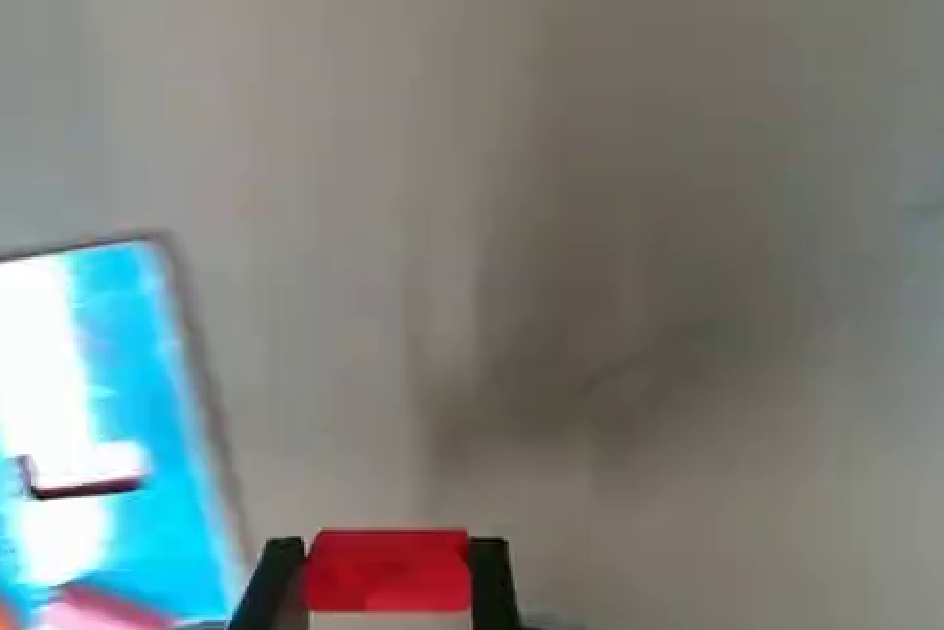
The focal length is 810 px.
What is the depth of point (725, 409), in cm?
18.2
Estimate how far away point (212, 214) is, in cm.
18.2
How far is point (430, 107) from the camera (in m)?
0.17
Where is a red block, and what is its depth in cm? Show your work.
Pixel: (361, 568)
Edge pixels: (387, 532), (387, 612)
Size in the image = 612 - 532 = 80 px
True size ≈ 1.4 cm
Depth = focal length * true size / size in the image = 810 * 1.4 / 80 = 14.2 cm
